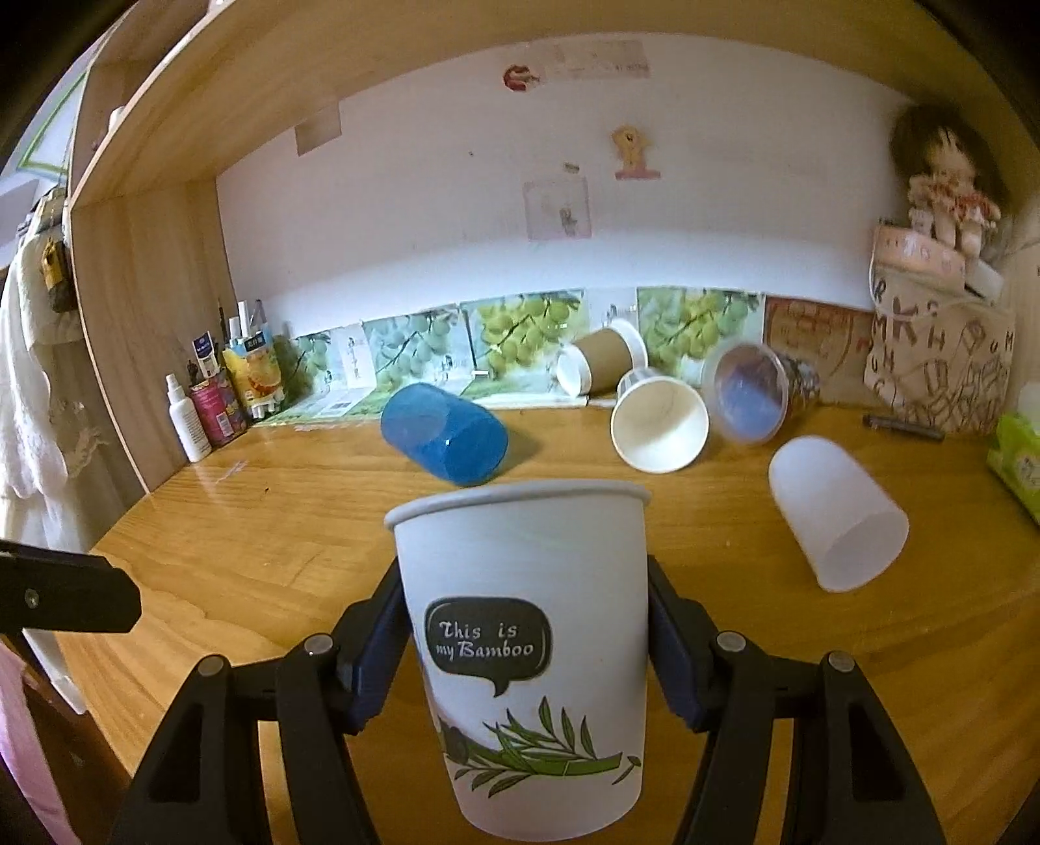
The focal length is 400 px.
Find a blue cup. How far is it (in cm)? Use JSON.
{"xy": [449, 435], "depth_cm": 28.1}
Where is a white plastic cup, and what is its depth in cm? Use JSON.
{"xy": [658, 420], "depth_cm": 28.3}
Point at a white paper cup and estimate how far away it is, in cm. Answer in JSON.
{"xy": [536, 570], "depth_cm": 7.2}
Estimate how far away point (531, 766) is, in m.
0.064
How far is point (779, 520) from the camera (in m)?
0.224
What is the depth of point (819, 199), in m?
0.292
